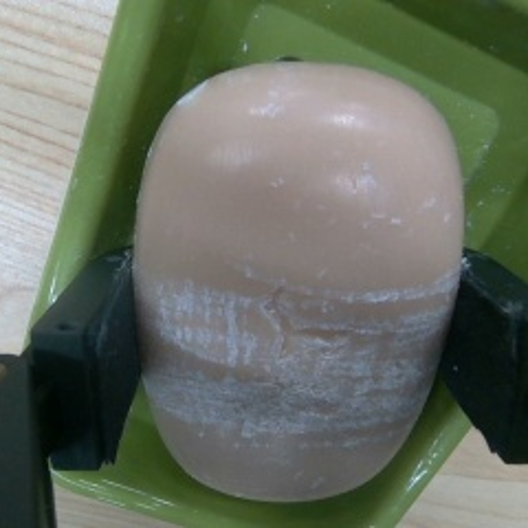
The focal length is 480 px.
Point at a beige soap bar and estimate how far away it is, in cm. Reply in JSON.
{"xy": [295, 258], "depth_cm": 6.8}
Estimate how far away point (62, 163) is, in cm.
11.6
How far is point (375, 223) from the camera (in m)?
0.068
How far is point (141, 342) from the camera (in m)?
0.084
